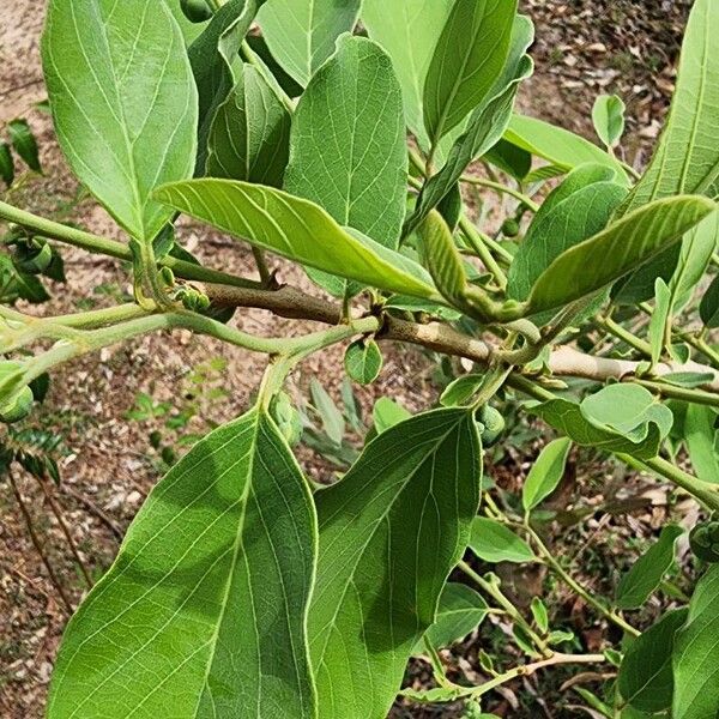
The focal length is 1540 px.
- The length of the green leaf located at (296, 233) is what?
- 7.9 centimetres
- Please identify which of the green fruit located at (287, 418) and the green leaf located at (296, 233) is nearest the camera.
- the green leaf
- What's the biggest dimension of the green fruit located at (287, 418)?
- 1.8 centimetres
